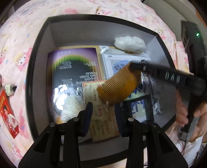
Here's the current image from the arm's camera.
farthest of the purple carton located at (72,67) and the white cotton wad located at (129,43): white cotton wad
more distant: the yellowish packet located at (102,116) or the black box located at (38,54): yellowish packet
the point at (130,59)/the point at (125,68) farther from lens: point at (130,59)
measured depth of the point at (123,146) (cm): 12.0
